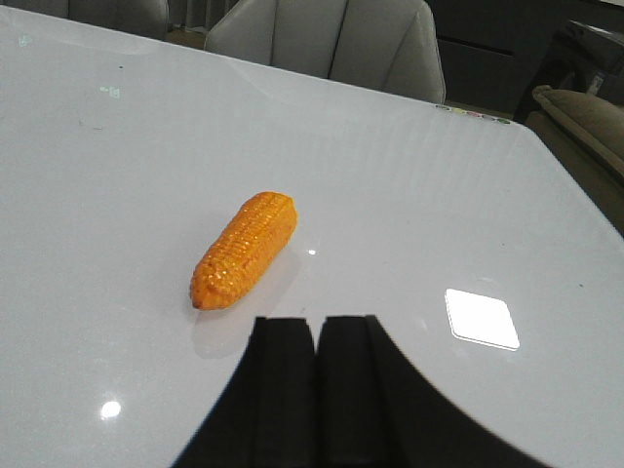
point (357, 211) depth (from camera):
49.2 centimetres
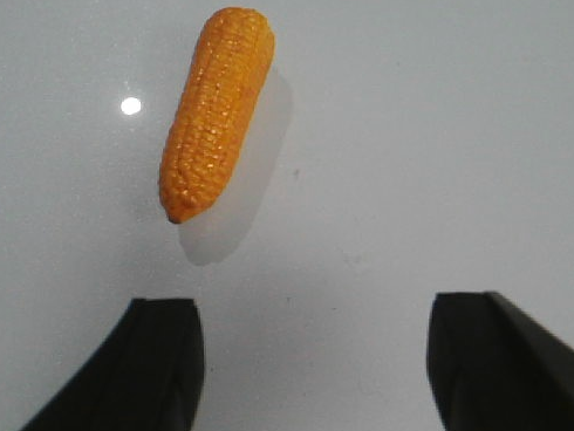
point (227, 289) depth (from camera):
31.9 centimetres
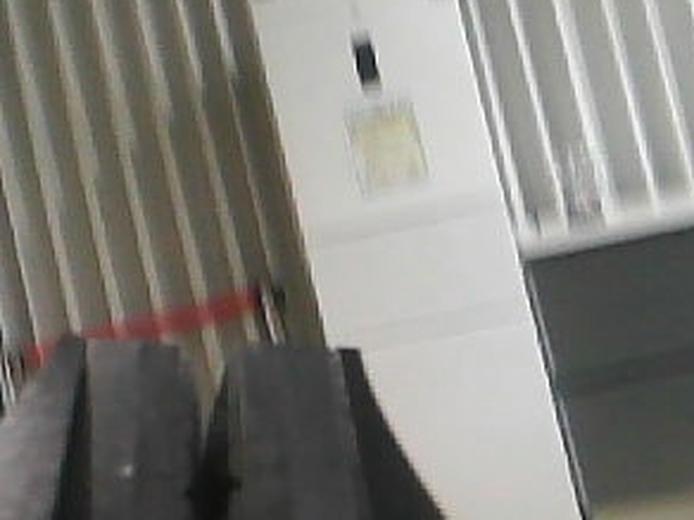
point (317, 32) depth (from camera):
328.8 centimetres
